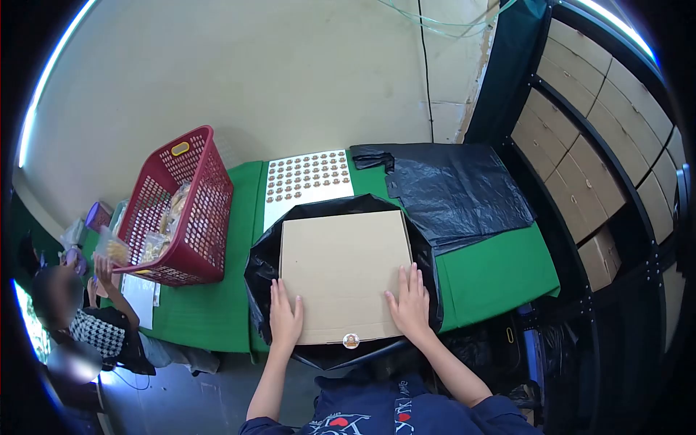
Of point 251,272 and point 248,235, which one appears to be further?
point 248,235

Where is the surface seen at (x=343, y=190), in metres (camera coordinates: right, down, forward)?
(-0.031, -0.117, 0.864)

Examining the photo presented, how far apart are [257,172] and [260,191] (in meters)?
0.14

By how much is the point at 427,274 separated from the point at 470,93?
31.36 inches

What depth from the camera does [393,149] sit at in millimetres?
960

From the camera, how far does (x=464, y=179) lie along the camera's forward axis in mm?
878

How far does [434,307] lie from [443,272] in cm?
27.6

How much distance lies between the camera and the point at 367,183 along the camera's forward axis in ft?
2.91

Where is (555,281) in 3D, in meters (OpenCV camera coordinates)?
(0.816, 0.244, 0.581)

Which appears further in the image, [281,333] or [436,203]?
[436,203]

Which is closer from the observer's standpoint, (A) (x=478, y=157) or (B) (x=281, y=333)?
(B) (x=281, y=333)

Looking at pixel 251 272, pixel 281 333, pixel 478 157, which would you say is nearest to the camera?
pixel 281 333

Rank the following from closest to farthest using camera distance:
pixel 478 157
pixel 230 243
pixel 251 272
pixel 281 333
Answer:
pixel 281 333 → pixel 251 272 → pixel 230 243 → pixel 478 157

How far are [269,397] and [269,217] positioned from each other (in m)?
0.64

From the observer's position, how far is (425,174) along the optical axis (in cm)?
88.4

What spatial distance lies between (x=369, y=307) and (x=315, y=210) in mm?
312

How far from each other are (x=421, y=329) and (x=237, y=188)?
91.4 centimetres

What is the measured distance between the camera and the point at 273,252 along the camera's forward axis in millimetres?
552

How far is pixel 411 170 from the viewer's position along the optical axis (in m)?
0.89

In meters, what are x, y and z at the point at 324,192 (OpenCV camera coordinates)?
(-0.107, -0.113, 0.865)

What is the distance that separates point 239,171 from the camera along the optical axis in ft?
3.18

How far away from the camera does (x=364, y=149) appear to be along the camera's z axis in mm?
969

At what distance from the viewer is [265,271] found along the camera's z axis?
549 millimetres
